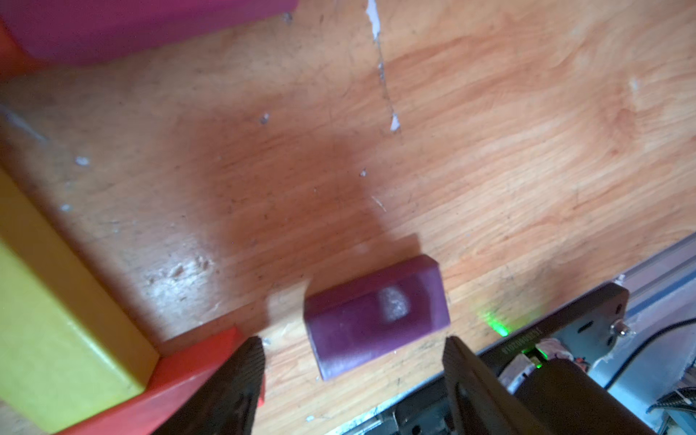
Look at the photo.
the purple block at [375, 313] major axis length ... 6.0 centimetres
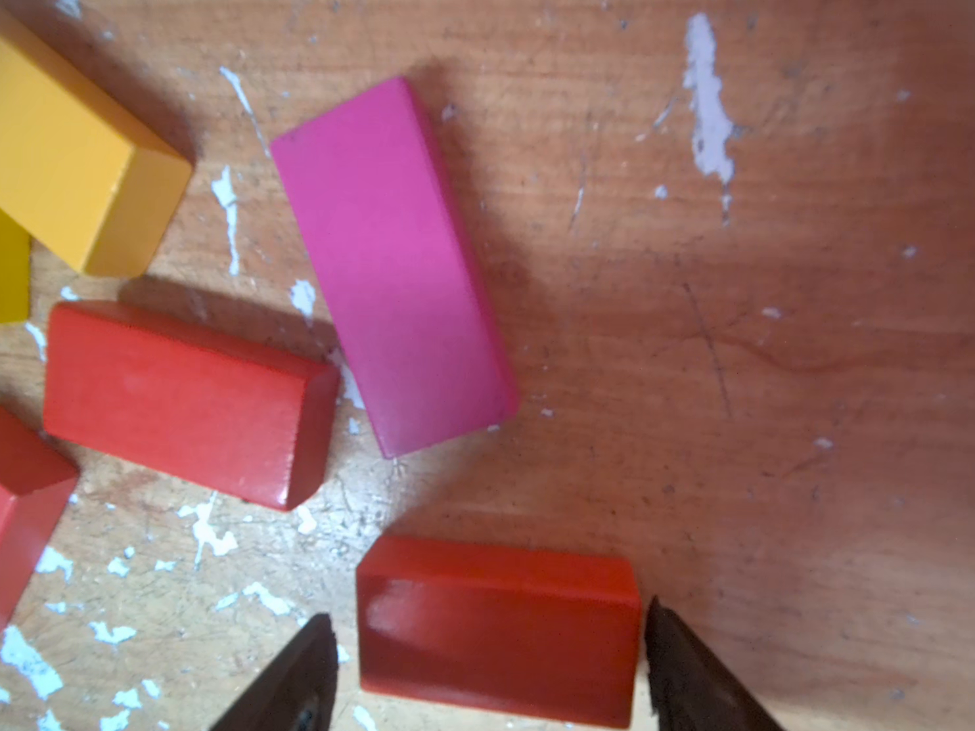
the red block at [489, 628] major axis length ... 5.7 centimetres
